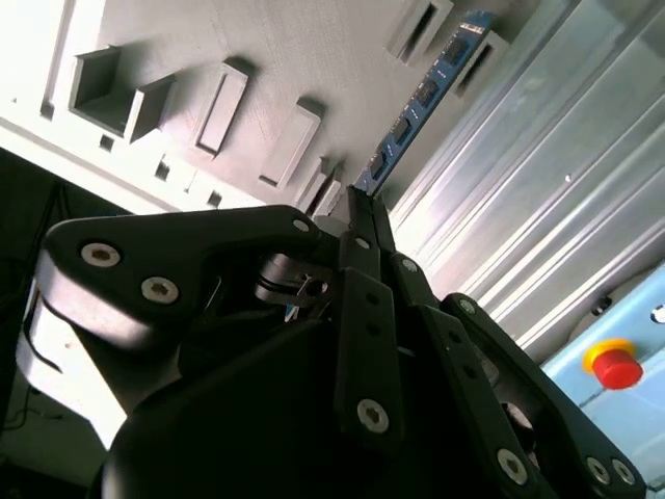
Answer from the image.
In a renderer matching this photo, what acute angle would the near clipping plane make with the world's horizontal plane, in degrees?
34°.
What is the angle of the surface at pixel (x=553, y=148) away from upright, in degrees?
86°.
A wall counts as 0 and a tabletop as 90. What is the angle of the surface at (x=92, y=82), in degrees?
1°.
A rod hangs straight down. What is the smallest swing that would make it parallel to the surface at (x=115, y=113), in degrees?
0°.
